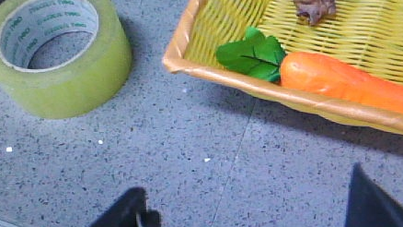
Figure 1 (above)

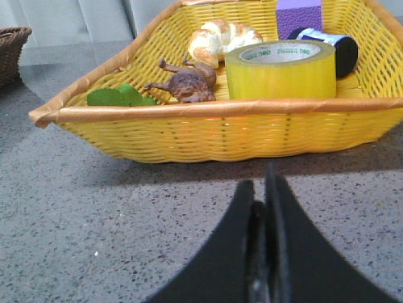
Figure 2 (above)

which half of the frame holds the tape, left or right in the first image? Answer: Left.
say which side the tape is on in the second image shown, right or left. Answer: Right.
